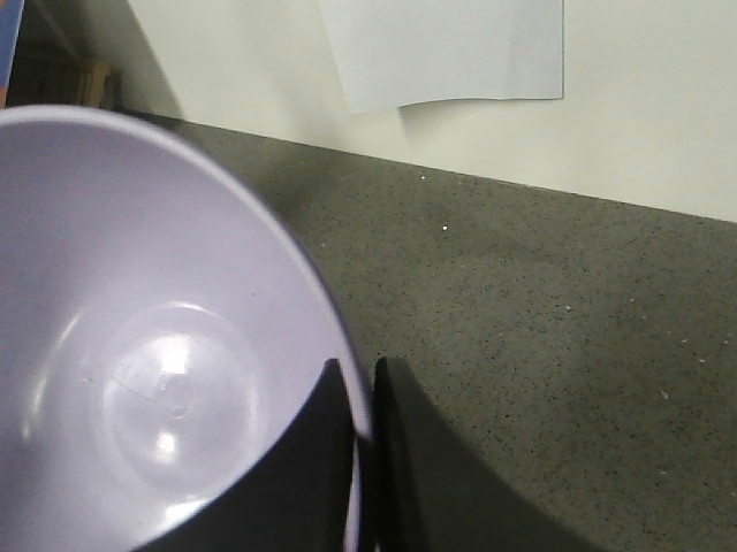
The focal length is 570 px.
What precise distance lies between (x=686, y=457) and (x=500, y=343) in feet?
0.500

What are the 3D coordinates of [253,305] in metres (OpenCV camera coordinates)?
(-0.030, 0.010, 0.145)

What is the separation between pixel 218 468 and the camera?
151mm

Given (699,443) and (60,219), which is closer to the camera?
(60,219)

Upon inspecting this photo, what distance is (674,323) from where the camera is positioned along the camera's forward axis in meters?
0.451

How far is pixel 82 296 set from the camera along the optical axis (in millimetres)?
153

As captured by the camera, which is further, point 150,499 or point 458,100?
point 458,100

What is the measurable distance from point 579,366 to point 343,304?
0.728 ft

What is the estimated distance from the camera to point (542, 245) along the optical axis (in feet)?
1.765

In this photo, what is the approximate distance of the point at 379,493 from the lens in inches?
3.76

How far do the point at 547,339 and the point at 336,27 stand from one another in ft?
1.078

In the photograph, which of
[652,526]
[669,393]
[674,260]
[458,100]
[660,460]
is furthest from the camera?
[458,100]

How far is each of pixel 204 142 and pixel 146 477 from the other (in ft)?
2.466

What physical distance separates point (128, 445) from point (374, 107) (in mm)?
465

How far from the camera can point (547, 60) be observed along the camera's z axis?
1.561ft

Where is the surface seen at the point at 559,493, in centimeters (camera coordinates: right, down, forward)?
(12.6, 15.4, 38.9)

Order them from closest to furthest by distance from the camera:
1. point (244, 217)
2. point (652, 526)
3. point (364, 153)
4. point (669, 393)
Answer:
1. point (244, 217)
2. point (652, 526)
3. point (669, 393)
4. point (364, 153)

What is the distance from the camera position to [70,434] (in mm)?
154

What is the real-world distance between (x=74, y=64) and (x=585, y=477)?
0.912m

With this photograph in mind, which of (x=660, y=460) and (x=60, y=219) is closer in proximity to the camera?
(x=60, y=219)

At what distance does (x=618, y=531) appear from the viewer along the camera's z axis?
36.5 cm

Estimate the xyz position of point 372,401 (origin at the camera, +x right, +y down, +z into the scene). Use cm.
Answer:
(0.0, 2.4, 10.1)

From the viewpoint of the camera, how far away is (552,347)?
0.464 meters
